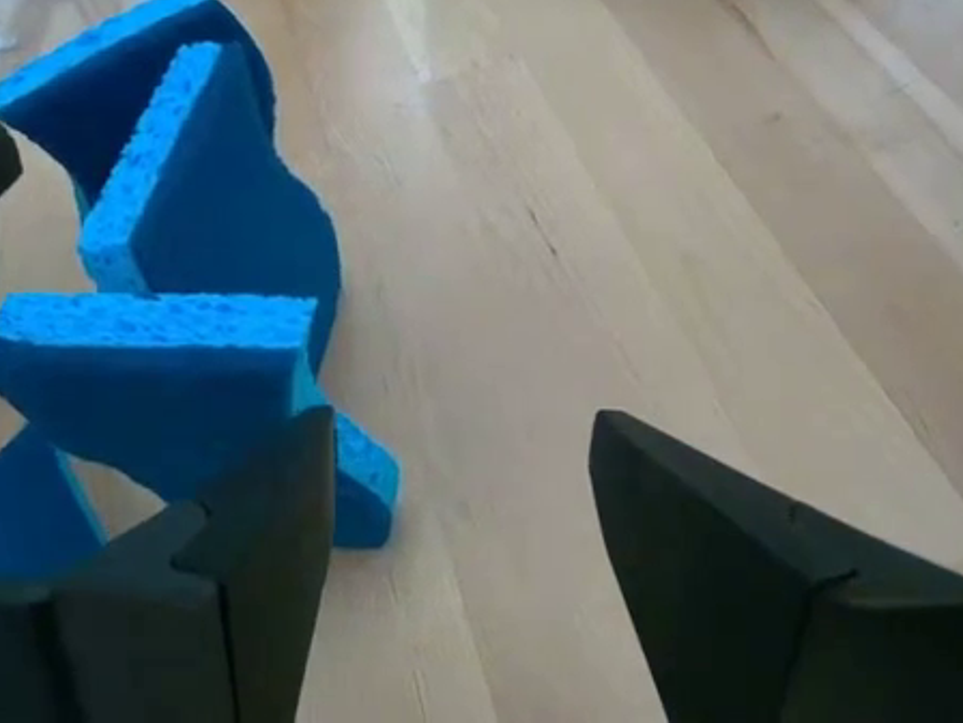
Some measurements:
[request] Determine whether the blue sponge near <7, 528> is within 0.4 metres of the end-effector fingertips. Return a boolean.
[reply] True
